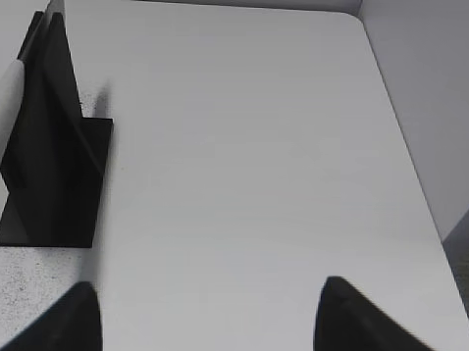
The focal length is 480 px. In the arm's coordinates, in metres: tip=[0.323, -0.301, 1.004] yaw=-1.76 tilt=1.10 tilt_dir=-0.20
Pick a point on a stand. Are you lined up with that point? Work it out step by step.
Stand: pixel (48, 176)
Spot straight below the gripper: below the image
Gap right in the image ≈ -0.120 m
Gap up in the image ≈ 0.205 m
Image right, in the arm's axes = (cos(yaw), sin(yaw)) = (cos(-1.76), sin(-1.76)) = (-0.188, -0.982)
Image up, in the arm's axes = (-sin(yaw), cos(yaw)) = (0.982, -0.188)
Move = gap right × image right + gap up × image up = -0.120 × (-0.188, -0.982) + 0.205 × (0.982, -0.188) = (0.224, 0.079) m
New position = tip + move = (0.323, -0.301) + (0.224, 0.079) = (0.547, -0.222) m
Distance to move = √(0.224² + 0.079²) = 0.238 m
Lined up (within 0.02 m)? 0.238 ≥ 0.02, so no
